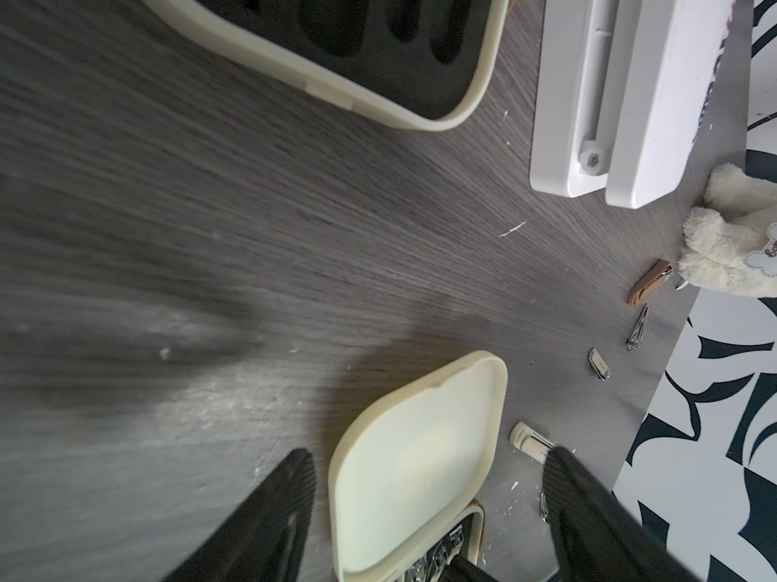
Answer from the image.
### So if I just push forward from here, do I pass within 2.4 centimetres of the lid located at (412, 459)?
No

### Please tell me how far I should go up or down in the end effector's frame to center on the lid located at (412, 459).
Down by 5.6 centimetres

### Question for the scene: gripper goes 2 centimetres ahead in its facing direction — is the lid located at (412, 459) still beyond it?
Yes

